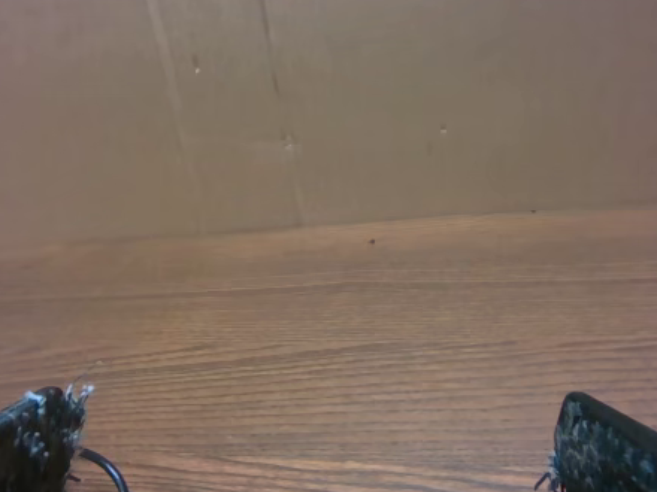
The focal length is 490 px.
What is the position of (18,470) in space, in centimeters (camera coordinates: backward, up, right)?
(-7.7, -3.6, -5.0)

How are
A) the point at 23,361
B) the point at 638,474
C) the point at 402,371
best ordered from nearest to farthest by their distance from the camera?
the point at 638,474, the point at 402,371, the point at 23,361

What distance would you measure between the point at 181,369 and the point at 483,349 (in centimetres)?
25.3

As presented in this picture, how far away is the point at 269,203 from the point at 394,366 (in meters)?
0.34

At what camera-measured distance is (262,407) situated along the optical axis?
363 mm

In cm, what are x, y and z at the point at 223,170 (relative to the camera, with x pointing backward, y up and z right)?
(-64.9, 10.2, -14.2)

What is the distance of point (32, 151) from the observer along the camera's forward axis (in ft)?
2.25

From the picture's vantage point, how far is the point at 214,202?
672 millimetres

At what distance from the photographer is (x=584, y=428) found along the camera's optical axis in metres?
0.09

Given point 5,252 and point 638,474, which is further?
point 5,252

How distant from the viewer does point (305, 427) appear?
0.34 m

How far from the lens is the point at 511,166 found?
0.58 metres

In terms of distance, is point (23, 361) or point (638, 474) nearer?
point (638, 474)

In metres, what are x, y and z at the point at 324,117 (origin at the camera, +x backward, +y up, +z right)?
(-0.595, 0.159, -0.005)

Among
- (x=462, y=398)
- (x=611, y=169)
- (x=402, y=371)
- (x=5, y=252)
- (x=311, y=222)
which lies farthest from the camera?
(x=5, y=252)

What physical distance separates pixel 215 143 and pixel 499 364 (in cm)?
44.5

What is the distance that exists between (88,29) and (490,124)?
1.669 feet

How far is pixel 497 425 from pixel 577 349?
0.10 metres

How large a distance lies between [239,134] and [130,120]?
153 millimetres

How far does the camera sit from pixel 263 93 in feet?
1.95

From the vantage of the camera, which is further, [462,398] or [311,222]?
[311,222]

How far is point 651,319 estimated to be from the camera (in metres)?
0.39

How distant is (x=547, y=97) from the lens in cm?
54.2
